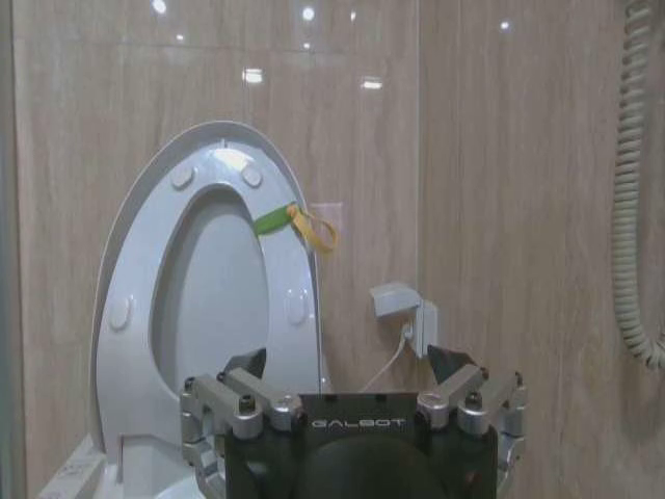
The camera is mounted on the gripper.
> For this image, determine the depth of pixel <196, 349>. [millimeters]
626 mm
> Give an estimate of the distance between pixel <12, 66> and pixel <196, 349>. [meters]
0.776 m
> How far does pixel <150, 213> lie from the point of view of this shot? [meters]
0.604 m
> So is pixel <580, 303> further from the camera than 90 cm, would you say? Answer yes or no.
no
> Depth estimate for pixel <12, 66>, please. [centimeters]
84.9 cm
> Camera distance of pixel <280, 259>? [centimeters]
59.5 cm
